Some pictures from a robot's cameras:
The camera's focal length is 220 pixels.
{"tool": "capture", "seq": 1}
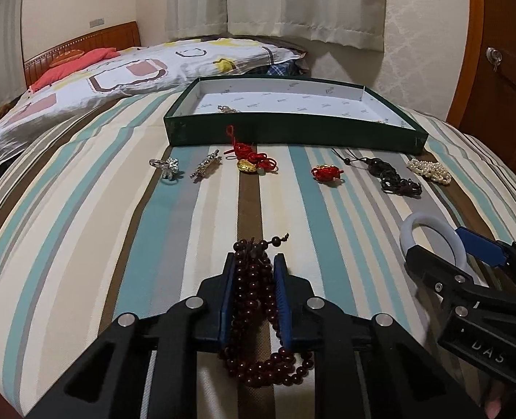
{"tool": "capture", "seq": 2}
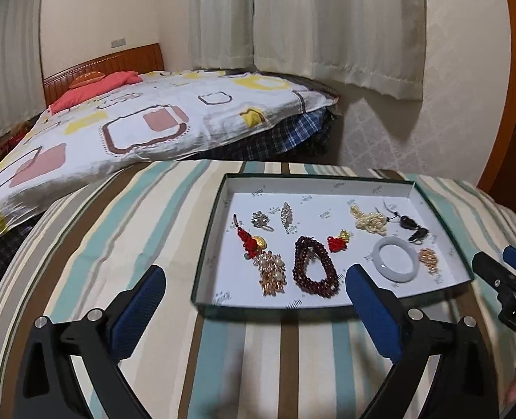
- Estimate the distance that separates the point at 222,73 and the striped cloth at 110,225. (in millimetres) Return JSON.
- {"estimate_mm": 1262}
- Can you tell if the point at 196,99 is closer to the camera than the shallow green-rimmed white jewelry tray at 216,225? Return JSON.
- {"estimate": false}
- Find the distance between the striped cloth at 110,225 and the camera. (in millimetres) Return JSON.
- {"estimate_mm": 294}
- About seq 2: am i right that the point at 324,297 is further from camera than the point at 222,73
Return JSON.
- {"estimate": false}
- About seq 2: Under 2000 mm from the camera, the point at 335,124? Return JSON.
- {"estimate": true}
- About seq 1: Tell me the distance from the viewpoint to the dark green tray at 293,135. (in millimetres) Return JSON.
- {"estimate_mm": 229}
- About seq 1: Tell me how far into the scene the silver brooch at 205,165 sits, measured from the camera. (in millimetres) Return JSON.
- {"estimate_mm": 193}
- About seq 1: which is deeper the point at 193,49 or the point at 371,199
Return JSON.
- {"estimate": "point at 193,49"}
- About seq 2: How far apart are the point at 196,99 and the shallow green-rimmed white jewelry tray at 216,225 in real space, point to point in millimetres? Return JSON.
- {"estimate_mm": 607}
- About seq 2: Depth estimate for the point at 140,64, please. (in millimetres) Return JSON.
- {"estimate_mm": 1844}
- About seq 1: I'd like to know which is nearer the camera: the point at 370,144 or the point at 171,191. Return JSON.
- {"estimate": "point at 171,191"}
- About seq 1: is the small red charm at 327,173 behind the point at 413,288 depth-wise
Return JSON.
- {"estimate": true}
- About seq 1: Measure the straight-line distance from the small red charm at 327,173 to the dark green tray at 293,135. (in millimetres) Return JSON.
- {"estimate_mm": 69}
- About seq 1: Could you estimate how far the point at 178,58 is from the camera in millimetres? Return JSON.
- {"estimate_mm": 643}
